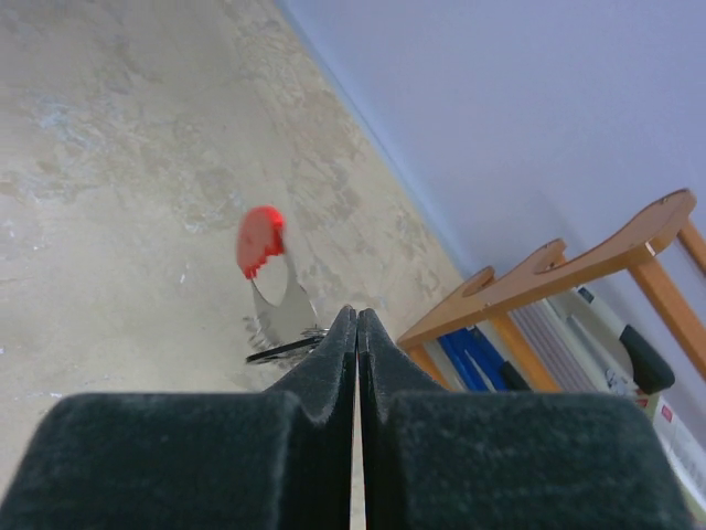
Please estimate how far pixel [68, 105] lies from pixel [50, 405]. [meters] Estimated: 0.292 m.
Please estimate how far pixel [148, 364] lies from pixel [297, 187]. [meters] Estimated: 0.262 m.
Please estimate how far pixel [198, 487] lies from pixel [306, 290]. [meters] Estimated: 0.459 m.
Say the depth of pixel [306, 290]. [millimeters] Around 486 mm.
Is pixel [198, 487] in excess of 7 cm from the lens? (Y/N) N
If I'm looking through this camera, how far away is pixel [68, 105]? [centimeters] I'd say 43.1 cm.
